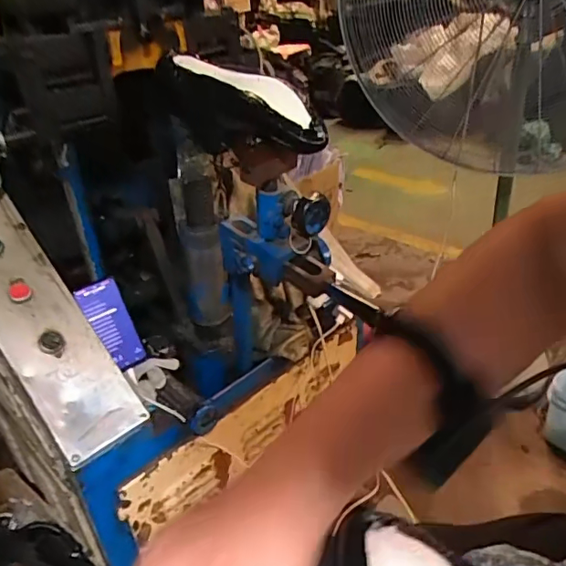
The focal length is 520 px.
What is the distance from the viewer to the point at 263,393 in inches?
37.31

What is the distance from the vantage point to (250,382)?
92.0 centimetres

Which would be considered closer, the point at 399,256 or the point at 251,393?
the point at 251,393

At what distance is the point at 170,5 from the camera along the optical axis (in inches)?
29.77

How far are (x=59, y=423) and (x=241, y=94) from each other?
51.9 centimetres

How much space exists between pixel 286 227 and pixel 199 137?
0.16 metres

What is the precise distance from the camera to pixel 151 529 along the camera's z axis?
85.1 cm

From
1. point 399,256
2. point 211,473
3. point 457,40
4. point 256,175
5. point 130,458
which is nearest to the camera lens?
point 256,175

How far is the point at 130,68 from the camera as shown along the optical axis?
0.76 meters

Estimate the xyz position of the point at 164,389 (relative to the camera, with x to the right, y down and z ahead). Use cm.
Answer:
(-19.9, 17.9, 88.1)

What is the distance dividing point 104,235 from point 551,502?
128.0 cm

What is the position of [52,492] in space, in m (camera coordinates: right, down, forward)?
(-0.396, 0.360, 0.898)

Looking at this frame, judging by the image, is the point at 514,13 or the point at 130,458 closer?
the point at 130,458

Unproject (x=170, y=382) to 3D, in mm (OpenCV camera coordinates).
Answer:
(-198, 174, 918)

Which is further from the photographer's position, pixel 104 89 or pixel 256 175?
pixel 104 89

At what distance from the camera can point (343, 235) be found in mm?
2697

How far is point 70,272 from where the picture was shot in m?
1.11

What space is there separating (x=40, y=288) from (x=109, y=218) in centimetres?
30.1

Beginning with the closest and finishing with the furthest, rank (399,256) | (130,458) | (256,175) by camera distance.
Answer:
1. (256,175)
2. (130,458)
3. (399,256)

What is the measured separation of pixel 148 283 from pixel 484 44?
3.013 feet

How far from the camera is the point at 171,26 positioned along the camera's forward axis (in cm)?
74.7

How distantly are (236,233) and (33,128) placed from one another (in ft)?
1.00

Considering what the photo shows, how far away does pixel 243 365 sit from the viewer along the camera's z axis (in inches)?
38.29
